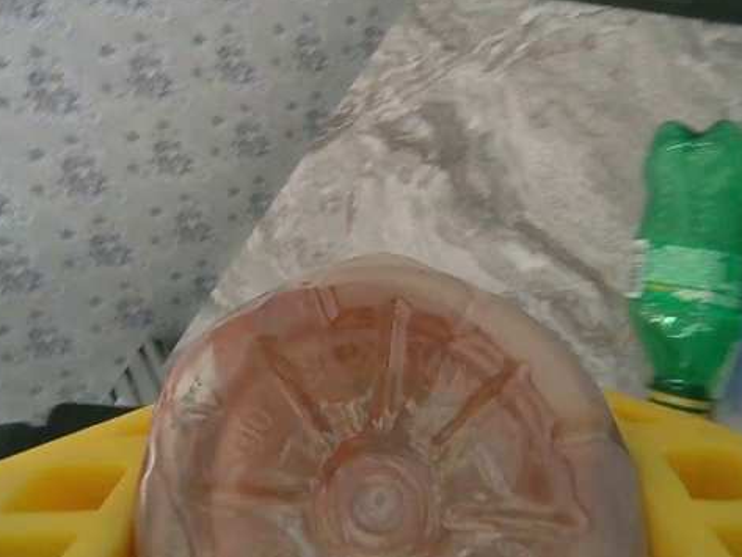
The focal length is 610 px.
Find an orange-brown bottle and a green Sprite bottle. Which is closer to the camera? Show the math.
Orange-brown bottle: pixel (380, 415), depth ≈ 6.8 cm
Green Sprite bottle: pixel (697, 242), depth ≈ 30.2 cm
Depths: 6.8 < 30.2
Closer: orange-brown bottle
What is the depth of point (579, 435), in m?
0.066
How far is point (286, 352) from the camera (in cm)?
7.1
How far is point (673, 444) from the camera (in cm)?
7.2
